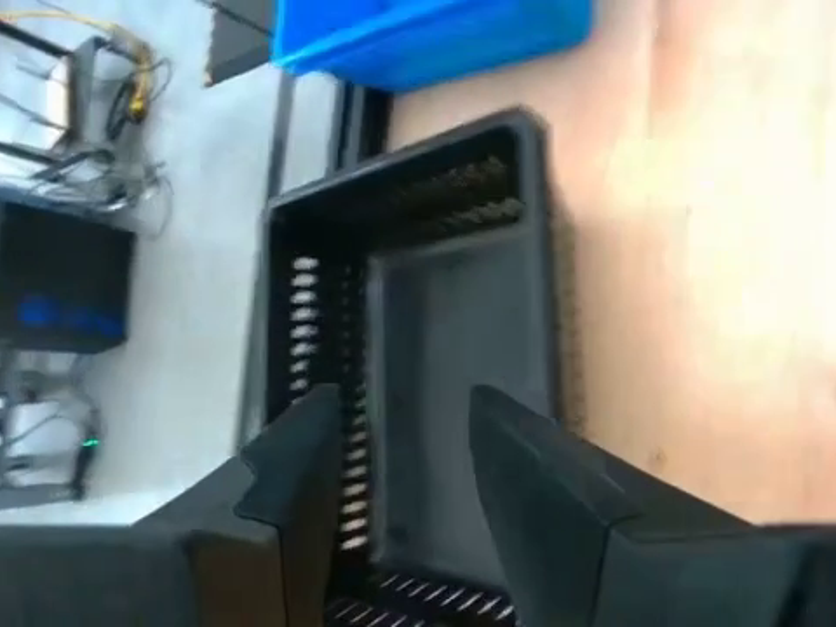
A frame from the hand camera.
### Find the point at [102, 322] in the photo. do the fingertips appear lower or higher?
lower

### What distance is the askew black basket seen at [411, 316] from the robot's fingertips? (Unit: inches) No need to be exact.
5 inches

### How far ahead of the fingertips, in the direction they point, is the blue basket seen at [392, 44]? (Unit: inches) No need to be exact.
5 inches

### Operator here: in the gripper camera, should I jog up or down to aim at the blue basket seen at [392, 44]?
up

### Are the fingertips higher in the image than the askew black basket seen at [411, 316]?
no

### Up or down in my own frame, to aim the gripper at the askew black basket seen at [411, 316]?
down

